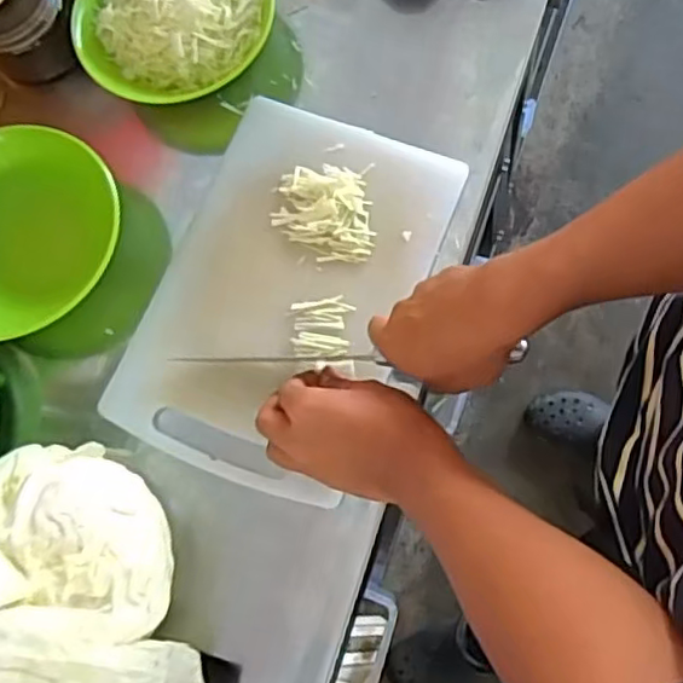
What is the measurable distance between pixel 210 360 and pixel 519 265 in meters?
0.279

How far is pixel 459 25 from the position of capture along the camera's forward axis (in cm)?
64.9

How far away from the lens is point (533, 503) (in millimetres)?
1221

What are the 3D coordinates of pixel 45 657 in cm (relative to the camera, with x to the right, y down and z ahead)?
(-17.7, 18.9, 51.5)

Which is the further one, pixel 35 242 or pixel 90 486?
pixel 35 242

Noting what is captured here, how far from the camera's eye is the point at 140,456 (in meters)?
0.652

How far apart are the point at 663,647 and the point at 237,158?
19.43 inches

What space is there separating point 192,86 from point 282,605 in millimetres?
433

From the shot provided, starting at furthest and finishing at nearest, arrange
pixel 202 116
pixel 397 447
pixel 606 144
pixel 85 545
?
pixel 606 144
pixel 202 116
pixel 85 545
pixel 397 447

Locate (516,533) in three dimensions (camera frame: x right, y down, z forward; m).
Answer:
(0.096, 0.102, 0.402)

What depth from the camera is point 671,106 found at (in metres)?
1.353

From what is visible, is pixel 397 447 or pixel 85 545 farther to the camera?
pixel 85 545

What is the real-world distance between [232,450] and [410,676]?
0.836 metres

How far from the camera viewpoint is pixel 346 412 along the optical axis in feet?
1.656

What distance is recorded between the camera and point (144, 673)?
0.544 m

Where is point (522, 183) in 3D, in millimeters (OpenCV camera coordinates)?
(357, -312, 1379)

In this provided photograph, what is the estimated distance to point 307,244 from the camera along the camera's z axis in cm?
61.9

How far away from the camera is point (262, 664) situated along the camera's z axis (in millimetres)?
601

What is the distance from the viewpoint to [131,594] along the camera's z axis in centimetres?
53.4

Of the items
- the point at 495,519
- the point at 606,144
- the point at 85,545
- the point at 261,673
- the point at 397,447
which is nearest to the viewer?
the point at 495,519

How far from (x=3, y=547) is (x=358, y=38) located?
483mm

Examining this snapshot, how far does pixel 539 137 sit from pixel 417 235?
2.936 feet

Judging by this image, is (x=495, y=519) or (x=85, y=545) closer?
(x=495, y=519)
